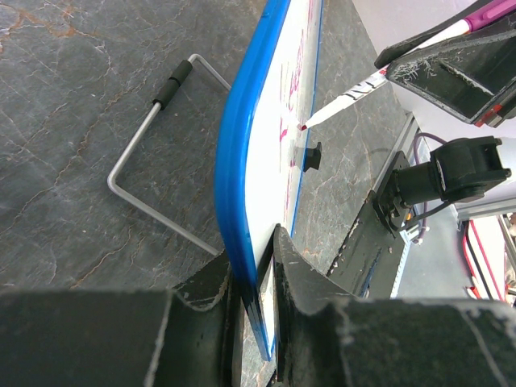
[request] distance from camera to the marker near (375, 84) in centimetres?
[reply] 21.7
[request] How far across, left or right, is the marker near (375, 84) from the jaws in centimetres?
[reply] right by 8.0
